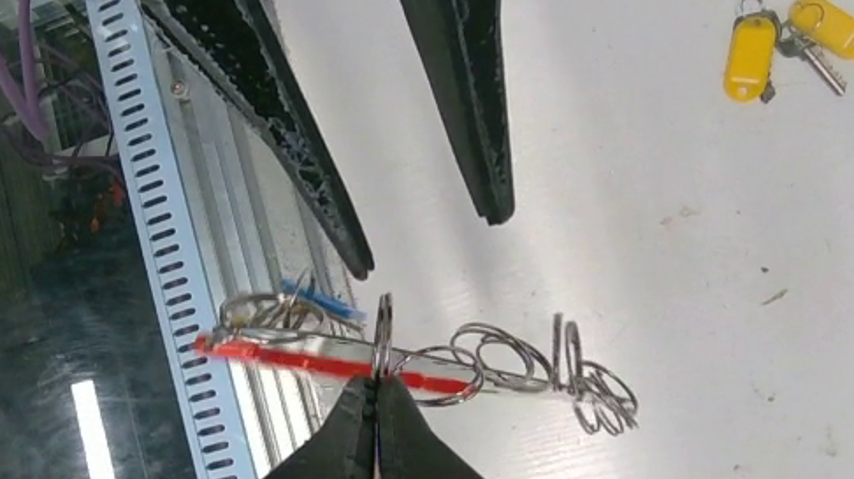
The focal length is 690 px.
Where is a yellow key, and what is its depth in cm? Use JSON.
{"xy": [758, 28], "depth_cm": 38.8}
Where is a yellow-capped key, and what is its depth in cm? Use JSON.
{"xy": [821, 20], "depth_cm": 38.5}
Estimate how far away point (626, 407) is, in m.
0.391
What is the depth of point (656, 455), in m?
0.388
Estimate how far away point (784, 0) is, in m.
0.392
